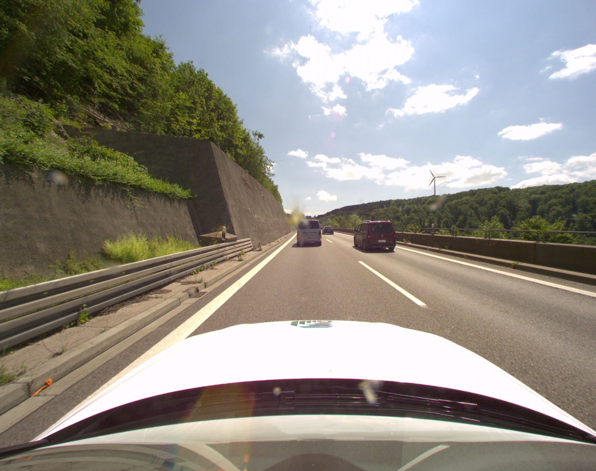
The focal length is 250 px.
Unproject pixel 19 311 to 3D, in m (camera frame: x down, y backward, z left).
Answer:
(0.84, -3.06, 3.15)

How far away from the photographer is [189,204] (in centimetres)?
1214

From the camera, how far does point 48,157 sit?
18.6ft

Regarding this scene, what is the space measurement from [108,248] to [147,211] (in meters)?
2.50

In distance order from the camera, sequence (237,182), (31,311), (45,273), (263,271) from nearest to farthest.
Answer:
(31,311)
(45,273)
(263,271)
(237,182)

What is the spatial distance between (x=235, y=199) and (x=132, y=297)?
10.1m

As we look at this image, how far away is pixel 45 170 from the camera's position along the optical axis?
5509 mm

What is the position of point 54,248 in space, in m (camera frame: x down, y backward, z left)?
(0.26, -5.29, 4.85)

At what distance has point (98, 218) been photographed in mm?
6592

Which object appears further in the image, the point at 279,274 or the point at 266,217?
the point at 266,217

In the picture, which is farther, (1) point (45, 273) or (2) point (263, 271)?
(2) point (263, 271)

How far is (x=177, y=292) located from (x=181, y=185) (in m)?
8.21

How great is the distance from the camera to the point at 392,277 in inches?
292

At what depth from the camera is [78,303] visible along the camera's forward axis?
3.72 meters

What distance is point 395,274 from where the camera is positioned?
7792 mm

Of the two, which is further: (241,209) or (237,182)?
(237,182)

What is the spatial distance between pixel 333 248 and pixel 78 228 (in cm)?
1294

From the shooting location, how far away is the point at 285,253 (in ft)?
46.3

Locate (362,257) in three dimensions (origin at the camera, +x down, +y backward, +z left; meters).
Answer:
(1.03, -12.22, -3.14)

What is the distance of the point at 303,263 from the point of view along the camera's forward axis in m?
10.2

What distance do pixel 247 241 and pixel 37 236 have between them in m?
9.58

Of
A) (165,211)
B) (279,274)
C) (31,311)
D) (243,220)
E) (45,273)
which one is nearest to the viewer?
(31,311)

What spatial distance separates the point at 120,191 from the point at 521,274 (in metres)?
12.2
